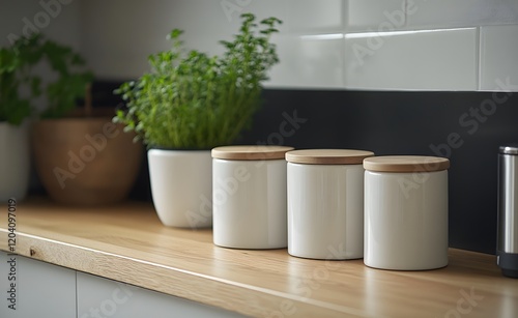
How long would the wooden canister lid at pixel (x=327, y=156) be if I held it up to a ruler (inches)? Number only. 4.3
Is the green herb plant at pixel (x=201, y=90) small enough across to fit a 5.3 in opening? nope
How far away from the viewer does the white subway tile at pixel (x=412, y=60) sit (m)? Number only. 1.772
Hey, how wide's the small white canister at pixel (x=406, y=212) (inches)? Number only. 3.8
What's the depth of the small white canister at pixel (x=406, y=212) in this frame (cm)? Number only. 160.0
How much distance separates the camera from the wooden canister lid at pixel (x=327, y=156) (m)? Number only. 1.664
